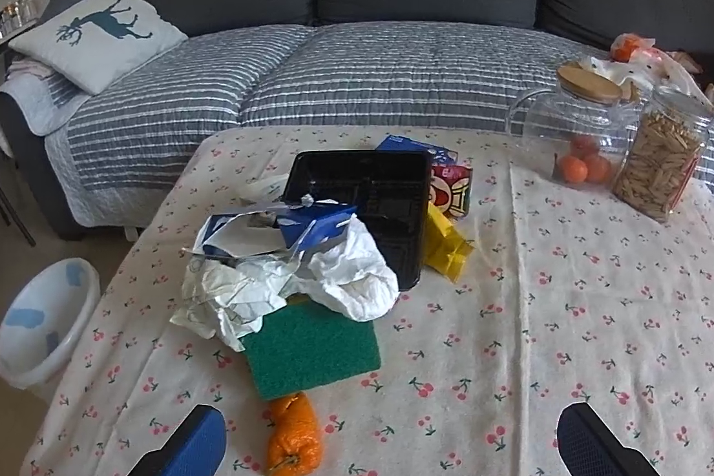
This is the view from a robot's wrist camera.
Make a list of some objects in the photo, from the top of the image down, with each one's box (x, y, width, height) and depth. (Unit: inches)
- glass jar: [507, 64, 135, 125], 15.4 in
- black plastic tray: [284, 150, 146, 141], 12.0 in
- yellow wrapper: [424, 202, 49, 80], 12.7 in
- crumpled white paper: [170, 216, 229, 135], 9.4 in
- green scouring pad: [242, 299, 139, 101], 9.9 in

